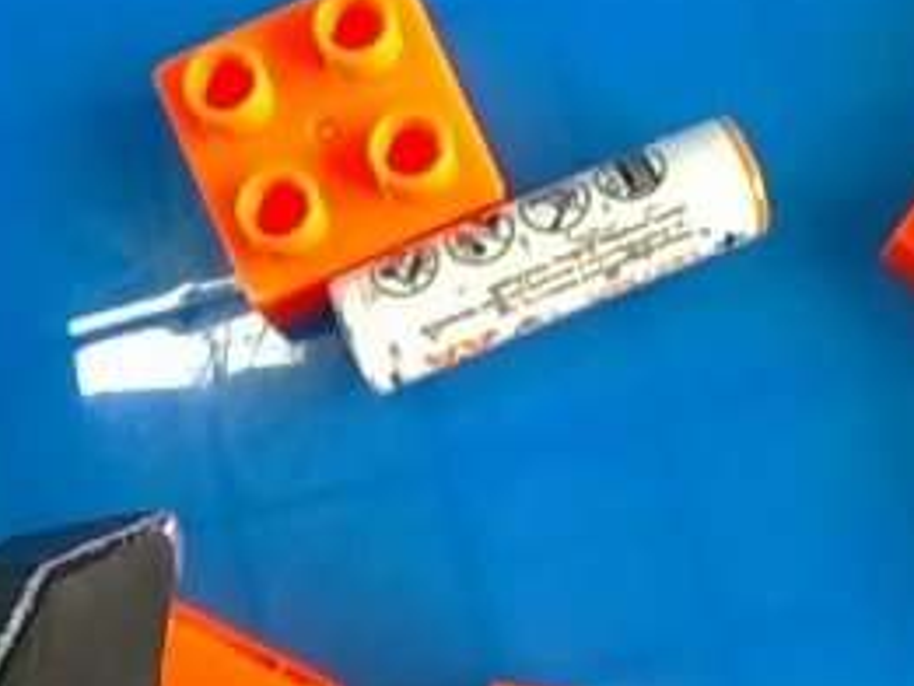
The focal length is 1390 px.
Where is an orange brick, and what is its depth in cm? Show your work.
Pixel: (330, 141)
Opposite edges: (207, 201), (456, 88)
Span in pixels = sqrt((456 - 207)**2 + (201 - 88)**2) = 273 px
Physical span ~ 2.9 cm
Depth = focal length * physical span / span in pixels = 1390 * 2.9 / 273 = 14.8 cm
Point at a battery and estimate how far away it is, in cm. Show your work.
Pixel: (527, 264)
Opposite edges: (348, 339), (758, 167)
Span in pixels = sqrt((758 - 348)**2 + (339 - 167)**2) = 445 px
Physical span ~ 4.7 cm
Depth = focal length * physical span / span in pixels = 1390 * 4.7 / 445 = 14.7 cm
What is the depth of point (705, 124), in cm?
14.8
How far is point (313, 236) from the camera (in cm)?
14.2
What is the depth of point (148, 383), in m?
0.158
